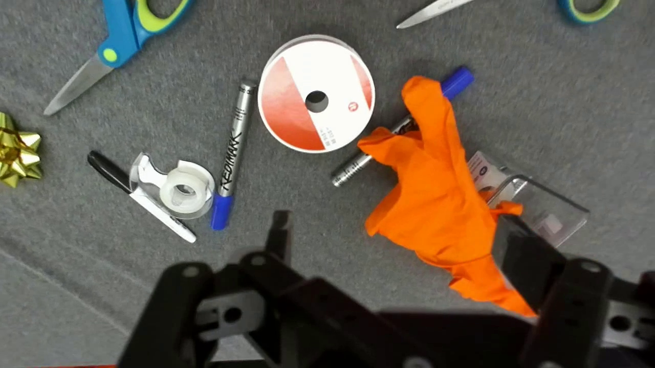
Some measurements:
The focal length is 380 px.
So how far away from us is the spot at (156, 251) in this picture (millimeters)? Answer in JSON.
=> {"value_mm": 441}
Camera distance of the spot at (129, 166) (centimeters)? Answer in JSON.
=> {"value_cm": 37.7}
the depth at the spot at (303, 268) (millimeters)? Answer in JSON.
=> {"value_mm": 477}
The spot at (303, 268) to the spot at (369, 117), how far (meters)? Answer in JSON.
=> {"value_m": 0.227}
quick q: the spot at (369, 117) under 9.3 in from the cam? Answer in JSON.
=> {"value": false}
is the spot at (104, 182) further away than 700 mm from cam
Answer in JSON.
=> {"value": false}
